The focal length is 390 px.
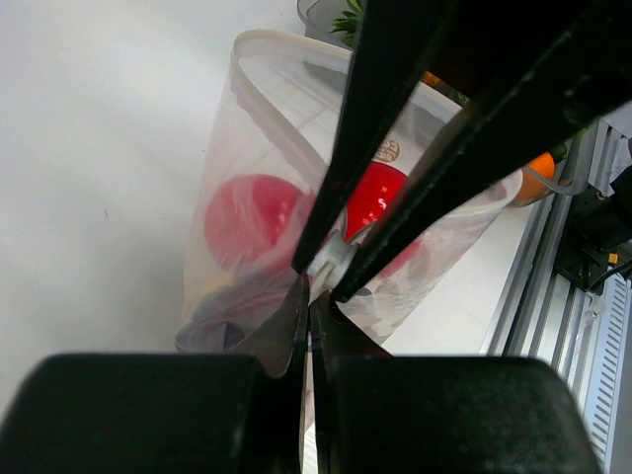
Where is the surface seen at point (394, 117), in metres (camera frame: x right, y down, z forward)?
(0.016, -0.027, 0.082)

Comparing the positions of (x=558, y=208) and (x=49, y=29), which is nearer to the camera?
(x=49, y=29)

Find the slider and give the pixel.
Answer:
(332, 259)

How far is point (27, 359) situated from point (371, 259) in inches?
12.76

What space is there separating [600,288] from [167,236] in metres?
0.54

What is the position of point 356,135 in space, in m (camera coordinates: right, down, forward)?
(0.009, -0.024, 0.086)

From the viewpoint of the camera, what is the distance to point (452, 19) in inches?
2.68

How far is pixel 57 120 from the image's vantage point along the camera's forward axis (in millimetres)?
399

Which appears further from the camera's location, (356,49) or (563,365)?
(563,365)

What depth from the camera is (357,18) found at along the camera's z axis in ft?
1.77

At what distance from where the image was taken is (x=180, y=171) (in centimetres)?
41.4

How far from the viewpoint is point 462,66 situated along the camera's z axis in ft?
0.29

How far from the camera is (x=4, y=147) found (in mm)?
371

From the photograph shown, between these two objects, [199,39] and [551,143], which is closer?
[551,143]

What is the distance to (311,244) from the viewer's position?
0.11 m

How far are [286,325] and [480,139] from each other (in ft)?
0.20

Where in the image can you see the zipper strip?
(281, 118)

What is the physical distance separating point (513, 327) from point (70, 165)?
511 millimetres

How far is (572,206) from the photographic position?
0.56 m
